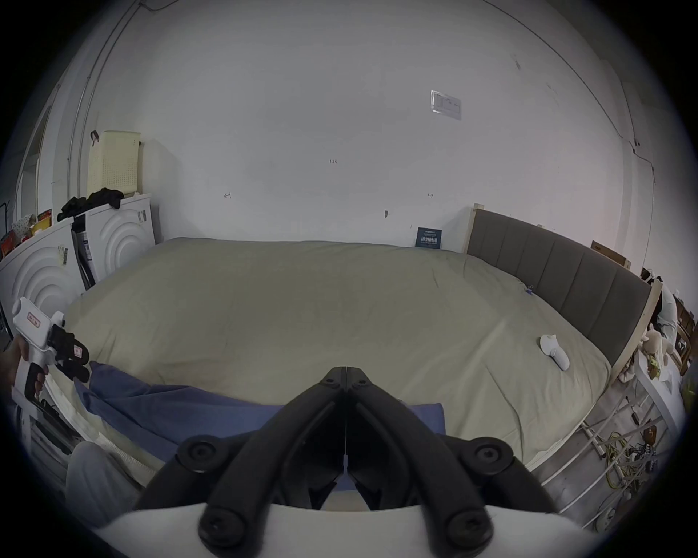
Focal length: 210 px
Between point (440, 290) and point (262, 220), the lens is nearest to point (440, 290).
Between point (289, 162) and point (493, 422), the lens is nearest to point (493, 422).
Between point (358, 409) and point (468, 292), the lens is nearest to point (358, 409).
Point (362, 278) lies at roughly 71.7 cm from the camera.
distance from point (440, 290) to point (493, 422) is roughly 49.1 cm
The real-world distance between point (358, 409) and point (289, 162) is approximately 123.2 cm.
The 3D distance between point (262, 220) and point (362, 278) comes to 78.9 cm.
